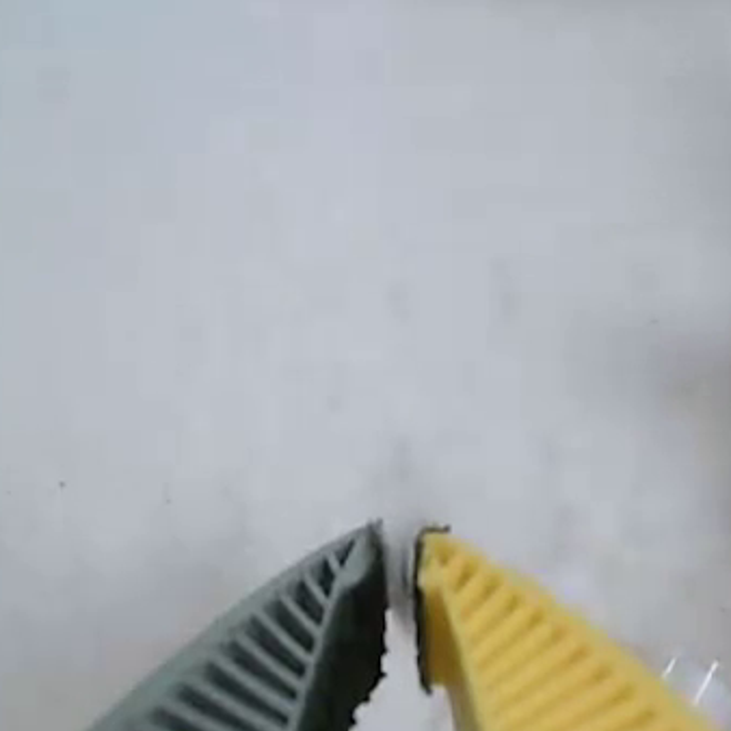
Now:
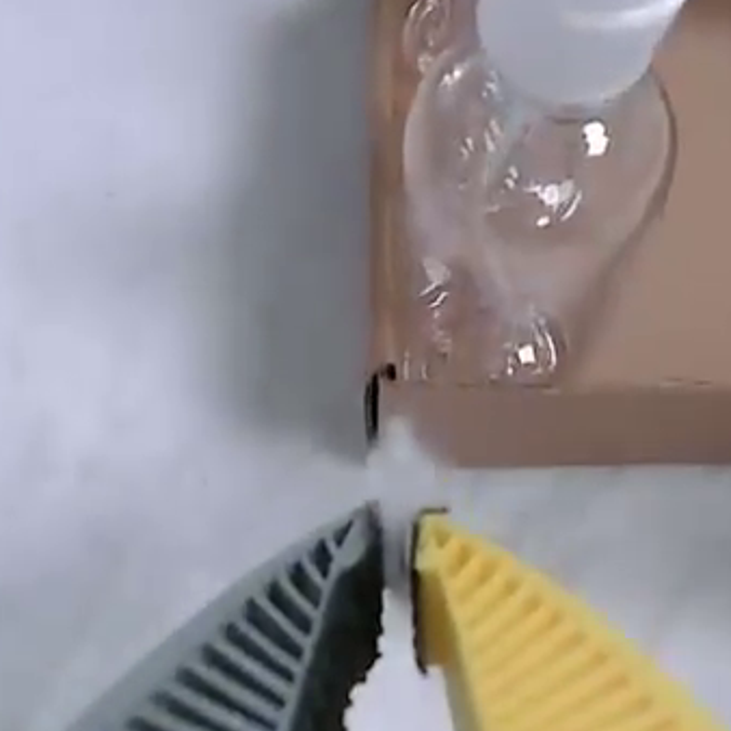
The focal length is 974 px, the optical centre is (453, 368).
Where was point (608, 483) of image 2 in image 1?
out of view
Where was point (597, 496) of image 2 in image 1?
out of view
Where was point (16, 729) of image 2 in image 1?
out of view
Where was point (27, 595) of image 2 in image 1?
hidden
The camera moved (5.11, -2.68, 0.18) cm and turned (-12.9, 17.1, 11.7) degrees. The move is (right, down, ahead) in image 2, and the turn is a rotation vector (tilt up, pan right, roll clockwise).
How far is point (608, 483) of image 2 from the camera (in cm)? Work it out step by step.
Same point in image 1: out of view, so can't triangulate
Estimated depth ≈ 21.4 cm
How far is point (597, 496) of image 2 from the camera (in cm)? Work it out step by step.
Same point in image 1: out of view, so can't triangulate
Estimated depth ≈ 21.3 cm
